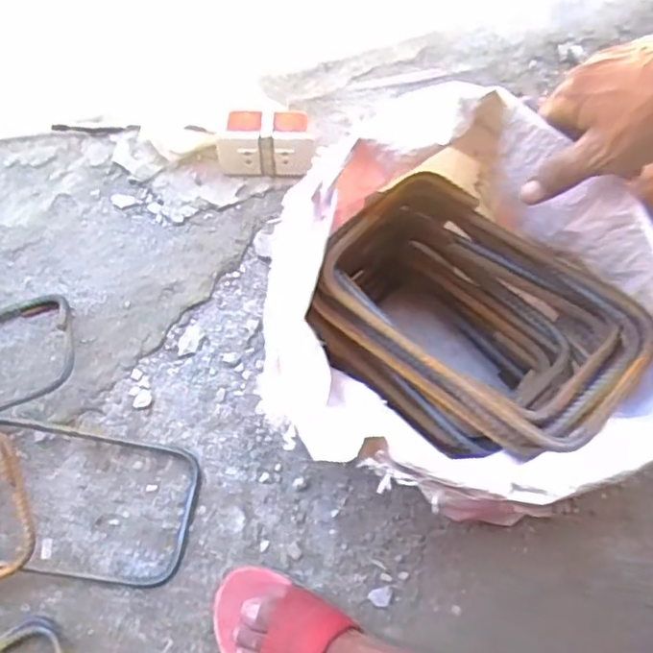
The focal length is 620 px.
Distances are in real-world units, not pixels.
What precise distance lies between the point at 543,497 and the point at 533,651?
12.15 inches

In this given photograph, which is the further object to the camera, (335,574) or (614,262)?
(335,574)

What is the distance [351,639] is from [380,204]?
1.323ft

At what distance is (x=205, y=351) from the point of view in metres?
0.746

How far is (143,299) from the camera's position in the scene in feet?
2.515

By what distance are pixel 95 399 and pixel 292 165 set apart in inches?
14.50

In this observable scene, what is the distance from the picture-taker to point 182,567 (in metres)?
0.665

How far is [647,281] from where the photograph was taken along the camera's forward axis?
445mm

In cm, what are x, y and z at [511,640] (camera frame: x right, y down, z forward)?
(18.5, 31.4, 62.4)

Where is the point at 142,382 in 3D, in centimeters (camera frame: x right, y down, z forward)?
(-21.6, 6.6, 73.4)

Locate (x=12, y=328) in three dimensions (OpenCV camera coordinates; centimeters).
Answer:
(-37.9, 0.3, 75.3)

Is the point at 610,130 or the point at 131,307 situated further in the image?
the point at 131,307

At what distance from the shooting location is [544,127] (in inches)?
16.81

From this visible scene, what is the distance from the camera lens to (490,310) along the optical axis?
618 mm

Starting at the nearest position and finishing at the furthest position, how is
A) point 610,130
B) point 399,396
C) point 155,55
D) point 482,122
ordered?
point 610,130
point 482,122
point 399,396
point 155,55

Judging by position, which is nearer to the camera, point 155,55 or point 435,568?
point 435,568

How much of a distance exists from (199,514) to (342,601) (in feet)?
0.589

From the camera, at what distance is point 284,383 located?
0.495m

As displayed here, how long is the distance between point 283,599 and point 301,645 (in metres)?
0.053

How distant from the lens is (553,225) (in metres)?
0.482

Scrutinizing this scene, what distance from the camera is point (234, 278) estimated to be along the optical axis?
0.779 m

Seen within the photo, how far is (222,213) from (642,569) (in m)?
0.628

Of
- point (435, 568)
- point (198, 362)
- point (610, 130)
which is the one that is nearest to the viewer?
point (610, 130)
